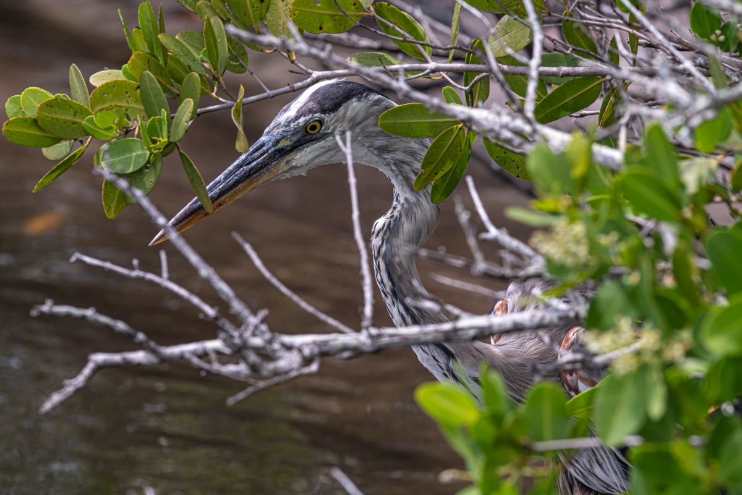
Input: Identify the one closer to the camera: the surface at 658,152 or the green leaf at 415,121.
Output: The surface at 658,152
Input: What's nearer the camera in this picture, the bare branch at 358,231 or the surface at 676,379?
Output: The surface at 676,379
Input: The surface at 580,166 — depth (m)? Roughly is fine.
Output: 0.57 m
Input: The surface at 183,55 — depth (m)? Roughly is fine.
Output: 0.83 m
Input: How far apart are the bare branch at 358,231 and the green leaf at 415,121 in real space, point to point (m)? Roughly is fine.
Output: 0.15 m
